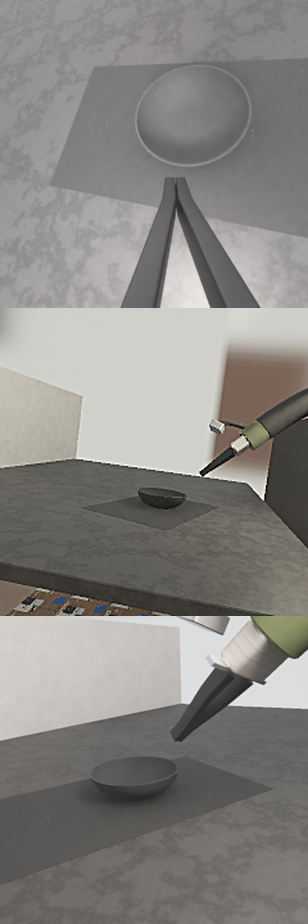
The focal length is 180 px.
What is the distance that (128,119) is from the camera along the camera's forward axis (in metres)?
0.33

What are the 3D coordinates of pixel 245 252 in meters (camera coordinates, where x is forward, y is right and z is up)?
(0.209, 0.113, -0.121)

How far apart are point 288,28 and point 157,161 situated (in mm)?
321

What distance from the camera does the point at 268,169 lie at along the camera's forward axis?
0.23 meters

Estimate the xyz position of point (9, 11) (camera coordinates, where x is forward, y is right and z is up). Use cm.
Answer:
(60.7, -46.9, 46.5)

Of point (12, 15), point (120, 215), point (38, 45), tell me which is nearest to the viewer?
point (120, 215)

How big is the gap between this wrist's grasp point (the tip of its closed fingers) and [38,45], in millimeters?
576

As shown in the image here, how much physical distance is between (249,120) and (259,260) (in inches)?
6.70

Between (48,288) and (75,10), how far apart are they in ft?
2.09

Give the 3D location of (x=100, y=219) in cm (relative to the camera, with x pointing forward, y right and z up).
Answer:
(28.0, -8.1, -10.1)

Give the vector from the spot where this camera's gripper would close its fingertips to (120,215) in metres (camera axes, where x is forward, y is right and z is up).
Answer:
(0.134, -0.067, -0.069)

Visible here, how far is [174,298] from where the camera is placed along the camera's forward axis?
0.22m

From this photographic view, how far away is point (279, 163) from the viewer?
0.23 meters

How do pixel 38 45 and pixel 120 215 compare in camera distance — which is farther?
pixel 38 45

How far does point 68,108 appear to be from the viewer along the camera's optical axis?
0.38 m

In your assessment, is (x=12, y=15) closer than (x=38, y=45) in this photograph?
No

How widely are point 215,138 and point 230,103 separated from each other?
5.8 cm

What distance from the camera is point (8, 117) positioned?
42.8 cm

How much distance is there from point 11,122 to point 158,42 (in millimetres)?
372

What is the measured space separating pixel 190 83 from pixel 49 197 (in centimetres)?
31.0

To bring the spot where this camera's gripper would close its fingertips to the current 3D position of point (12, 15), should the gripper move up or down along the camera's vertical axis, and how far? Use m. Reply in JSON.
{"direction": "up", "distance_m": 0.467}

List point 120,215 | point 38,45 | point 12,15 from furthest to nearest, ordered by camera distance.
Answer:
point 12,15
point 38,45
point 120,215

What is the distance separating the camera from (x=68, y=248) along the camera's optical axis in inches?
11.03

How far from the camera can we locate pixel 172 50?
13.76 inches

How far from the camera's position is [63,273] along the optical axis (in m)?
0.27
